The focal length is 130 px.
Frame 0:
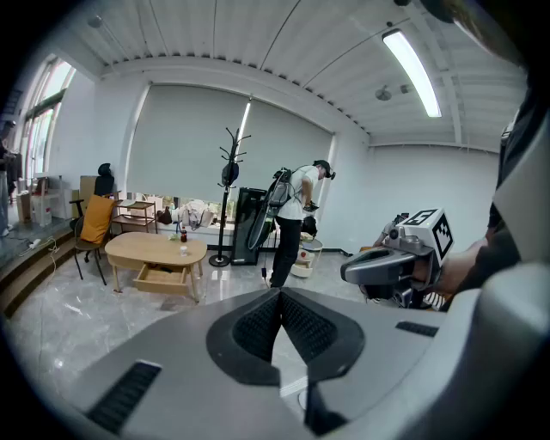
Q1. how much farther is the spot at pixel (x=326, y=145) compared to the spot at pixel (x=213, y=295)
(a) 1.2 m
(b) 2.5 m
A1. a

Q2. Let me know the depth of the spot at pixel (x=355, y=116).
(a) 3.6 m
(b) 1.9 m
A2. b

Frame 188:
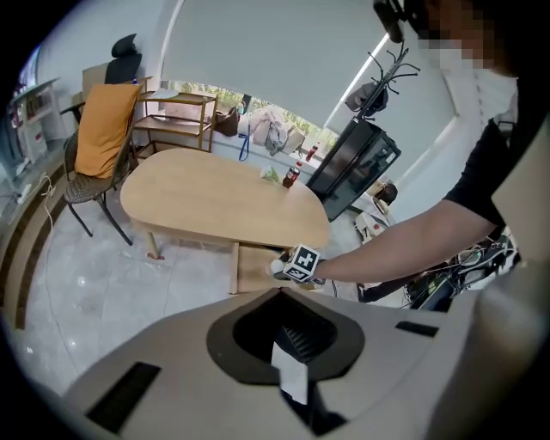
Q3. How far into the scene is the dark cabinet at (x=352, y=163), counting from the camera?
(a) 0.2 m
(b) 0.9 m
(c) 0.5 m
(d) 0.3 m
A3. b

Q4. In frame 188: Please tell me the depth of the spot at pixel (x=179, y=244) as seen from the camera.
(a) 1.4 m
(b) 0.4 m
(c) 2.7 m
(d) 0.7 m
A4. d

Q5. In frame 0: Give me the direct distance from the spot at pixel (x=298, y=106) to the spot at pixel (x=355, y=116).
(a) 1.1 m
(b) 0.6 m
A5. a

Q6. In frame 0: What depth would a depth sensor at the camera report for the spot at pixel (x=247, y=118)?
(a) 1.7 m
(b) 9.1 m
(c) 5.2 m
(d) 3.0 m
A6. a

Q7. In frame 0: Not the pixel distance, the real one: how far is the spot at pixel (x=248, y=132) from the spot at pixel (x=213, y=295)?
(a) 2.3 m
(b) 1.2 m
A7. a

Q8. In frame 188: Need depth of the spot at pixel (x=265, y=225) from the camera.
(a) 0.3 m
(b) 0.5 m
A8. b

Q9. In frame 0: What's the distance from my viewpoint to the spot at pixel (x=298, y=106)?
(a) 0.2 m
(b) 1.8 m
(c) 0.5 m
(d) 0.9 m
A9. b

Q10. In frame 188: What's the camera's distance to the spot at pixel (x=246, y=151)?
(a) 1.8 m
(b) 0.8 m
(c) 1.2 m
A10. c

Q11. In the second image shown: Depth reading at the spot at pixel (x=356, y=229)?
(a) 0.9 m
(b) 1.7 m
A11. b

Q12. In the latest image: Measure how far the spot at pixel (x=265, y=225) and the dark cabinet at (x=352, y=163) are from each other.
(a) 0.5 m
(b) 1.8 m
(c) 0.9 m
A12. c

